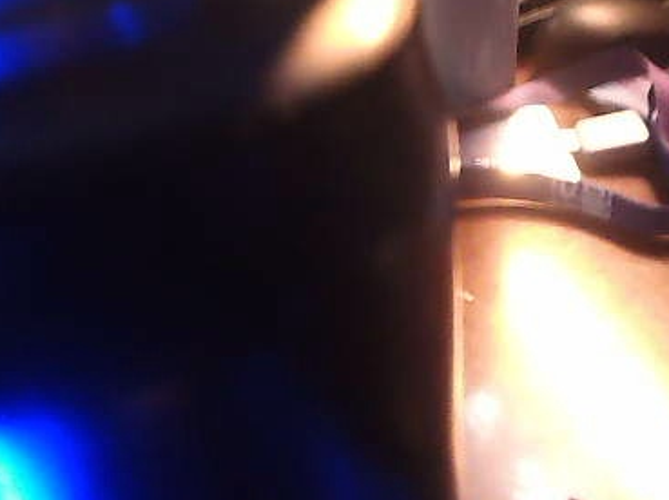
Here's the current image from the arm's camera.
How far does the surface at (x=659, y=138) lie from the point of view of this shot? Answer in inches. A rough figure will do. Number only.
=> 14
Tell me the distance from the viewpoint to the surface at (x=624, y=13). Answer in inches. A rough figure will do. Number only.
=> 18
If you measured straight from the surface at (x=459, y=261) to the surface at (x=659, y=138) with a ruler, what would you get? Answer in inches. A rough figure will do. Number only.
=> 4
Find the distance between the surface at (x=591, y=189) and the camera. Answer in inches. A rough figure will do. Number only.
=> 14
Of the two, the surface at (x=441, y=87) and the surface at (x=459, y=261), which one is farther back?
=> surface at (x=441, y=87)
